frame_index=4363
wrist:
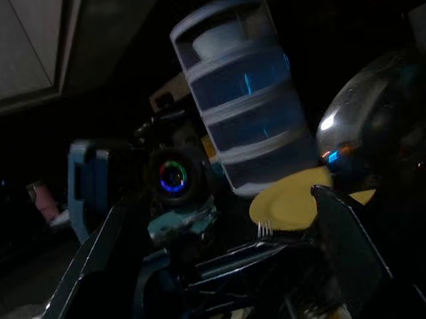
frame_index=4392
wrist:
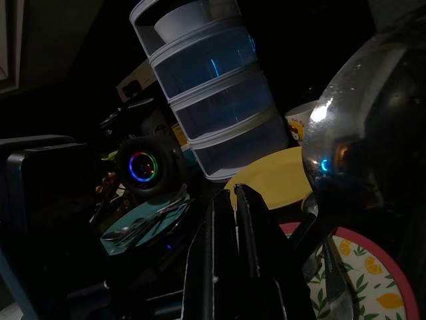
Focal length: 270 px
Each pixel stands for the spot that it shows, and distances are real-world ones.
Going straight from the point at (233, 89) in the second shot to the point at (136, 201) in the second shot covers 35.9cm.
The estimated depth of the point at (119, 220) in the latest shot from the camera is 63.6cm.
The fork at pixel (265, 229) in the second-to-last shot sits 40.1cm from the camera.
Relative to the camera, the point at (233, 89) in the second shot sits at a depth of 58.3cm.
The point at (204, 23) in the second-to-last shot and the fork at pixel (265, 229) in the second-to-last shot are 42.7cm apart.
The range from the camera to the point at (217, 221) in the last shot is 8.3cm.
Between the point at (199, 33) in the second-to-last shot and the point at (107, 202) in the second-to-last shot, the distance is 50.9cm.
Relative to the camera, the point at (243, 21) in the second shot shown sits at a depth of 56.8cm.
